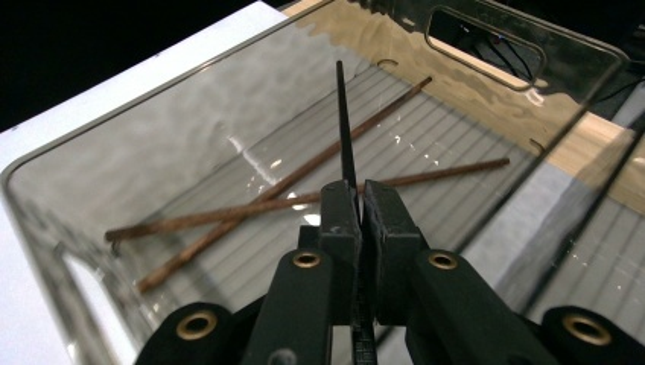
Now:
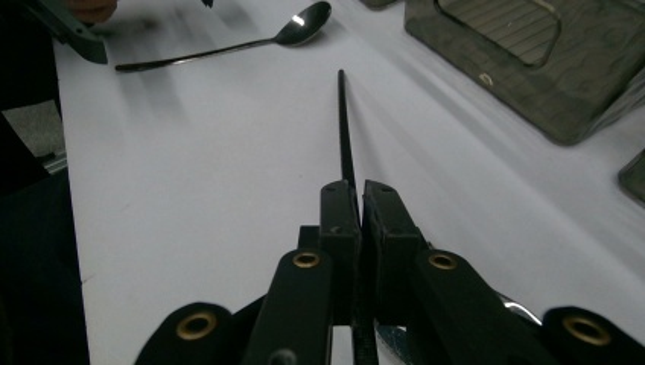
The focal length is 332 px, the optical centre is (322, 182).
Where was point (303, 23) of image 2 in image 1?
out of view
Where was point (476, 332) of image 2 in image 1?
on the gripper
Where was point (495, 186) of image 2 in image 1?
out of view
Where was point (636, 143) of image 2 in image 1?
out of view
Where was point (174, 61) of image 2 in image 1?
out of view
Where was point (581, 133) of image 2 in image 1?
out of view
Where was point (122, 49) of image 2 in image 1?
out of view
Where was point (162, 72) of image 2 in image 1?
out of view
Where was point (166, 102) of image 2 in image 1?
out of view
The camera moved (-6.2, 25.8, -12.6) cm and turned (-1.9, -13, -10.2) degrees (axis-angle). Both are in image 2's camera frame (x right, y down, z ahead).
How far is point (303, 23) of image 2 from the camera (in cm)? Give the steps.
Same point in image 1: out of view, so can't triangulate
Depth ≈ 25.3 cm
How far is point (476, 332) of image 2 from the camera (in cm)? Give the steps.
Same point in image 1: it moves with the camera, so can't triangulate
Depth ≈ 5.0 cm
